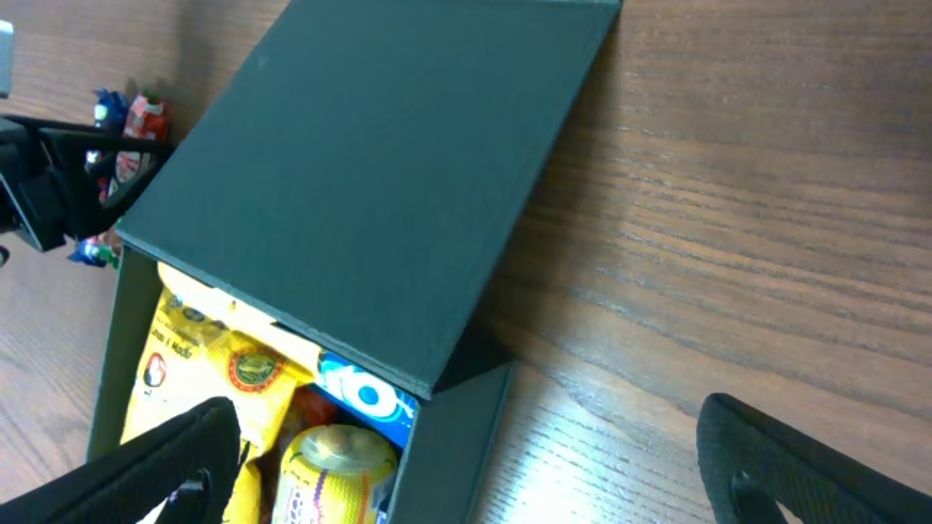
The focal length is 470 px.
To grasp the lid at 335,197, the jaws have to slide left.
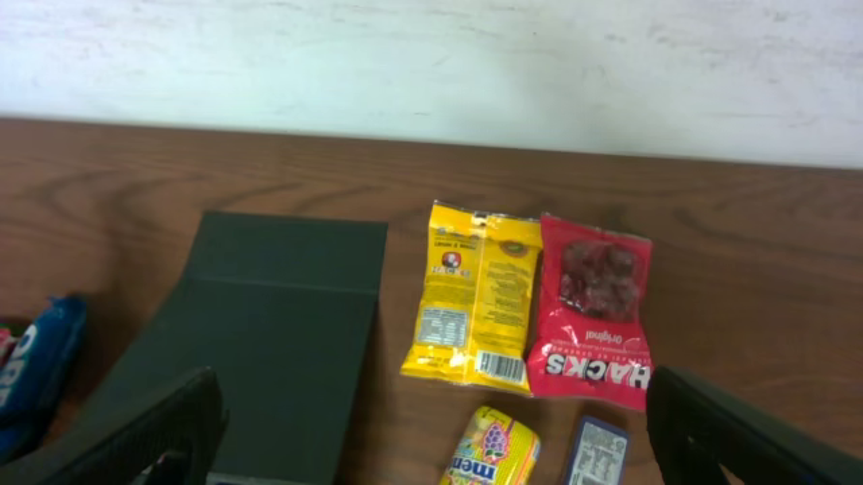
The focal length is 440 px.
To grasp the yellow packet at 465,350, the jaws have to slide right.
